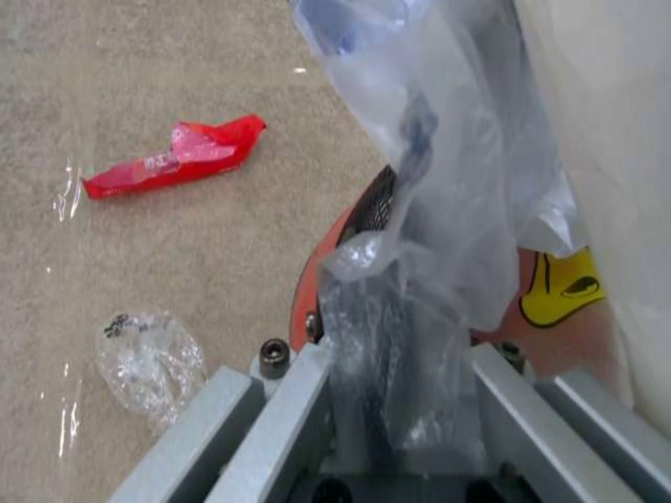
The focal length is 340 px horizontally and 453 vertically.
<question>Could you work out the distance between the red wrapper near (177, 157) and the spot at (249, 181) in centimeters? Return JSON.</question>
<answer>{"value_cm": 9.7}</answer>
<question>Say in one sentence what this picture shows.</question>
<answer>A gripper is at a clear plastic bag above a beige speckled surface with a red wrapper and a crumpled piece of clear plastic on it.</answer>
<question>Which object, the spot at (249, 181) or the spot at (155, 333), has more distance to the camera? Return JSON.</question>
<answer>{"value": "spot at (249, 181)"}</answer>
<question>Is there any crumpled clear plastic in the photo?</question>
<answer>Yes, there is crumpled clear plastic in view.</answer>
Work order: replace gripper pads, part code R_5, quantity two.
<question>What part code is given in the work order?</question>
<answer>R_5</answer>
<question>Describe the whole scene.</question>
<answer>The view looks down past grey gripper parts at a beige speckled surface, with a clear plastic bag at the gripper. A red wrapper and a small crumpled piece of clear plastic lie on the left. On the right, behind the bag, are a rounded orange-red object with a yellow and black marking and a large pale sheet-like item.</answer>
